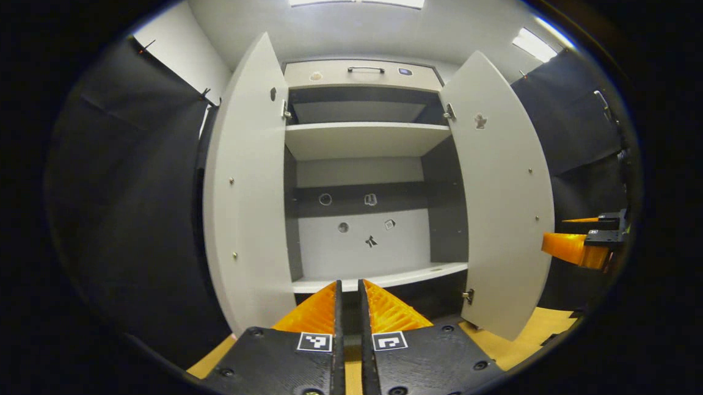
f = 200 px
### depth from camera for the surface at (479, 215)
~403 mm

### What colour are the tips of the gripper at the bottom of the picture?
Orange

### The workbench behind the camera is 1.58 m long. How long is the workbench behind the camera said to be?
1.58 m

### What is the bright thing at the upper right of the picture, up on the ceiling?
It is a rectangular ceiling light.

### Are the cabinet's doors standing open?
Yes, both cabinet doors are open.

